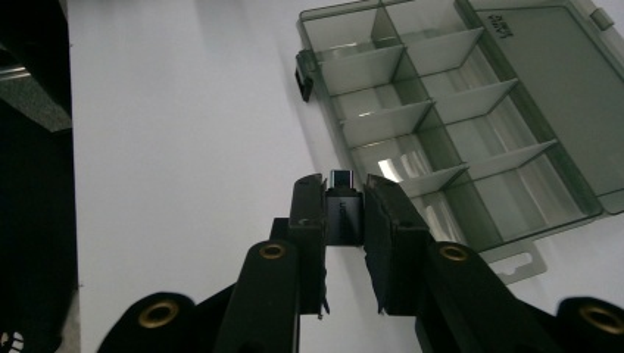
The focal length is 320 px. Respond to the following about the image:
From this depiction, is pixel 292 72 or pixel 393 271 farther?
pixel 292 72

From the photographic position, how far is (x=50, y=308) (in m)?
0.237

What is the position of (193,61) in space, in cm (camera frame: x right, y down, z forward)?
(-9.9, -9.7, 26.8)

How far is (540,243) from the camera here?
0.710ft

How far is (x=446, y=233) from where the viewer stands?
21.6 centimetres

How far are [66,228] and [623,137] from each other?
44.4 cm

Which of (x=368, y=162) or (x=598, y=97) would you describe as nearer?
(x=368, y=162)

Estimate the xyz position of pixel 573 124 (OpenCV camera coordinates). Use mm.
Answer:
(206, -41, 250)

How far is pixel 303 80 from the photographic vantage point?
231mm

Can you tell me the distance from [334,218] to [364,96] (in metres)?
0.186

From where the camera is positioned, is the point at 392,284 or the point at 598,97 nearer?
the point at 392,284

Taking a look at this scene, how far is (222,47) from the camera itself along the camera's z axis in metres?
0.275

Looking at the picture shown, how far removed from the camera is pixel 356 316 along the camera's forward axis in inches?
7.77

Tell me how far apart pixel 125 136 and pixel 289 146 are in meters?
0.124

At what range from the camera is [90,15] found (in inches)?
11.18

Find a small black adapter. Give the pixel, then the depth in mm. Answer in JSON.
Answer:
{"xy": [343, 209], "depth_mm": 91}

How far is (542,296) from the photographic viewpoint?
203 mm

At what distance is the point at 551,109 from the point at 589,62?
6.6 centimetres
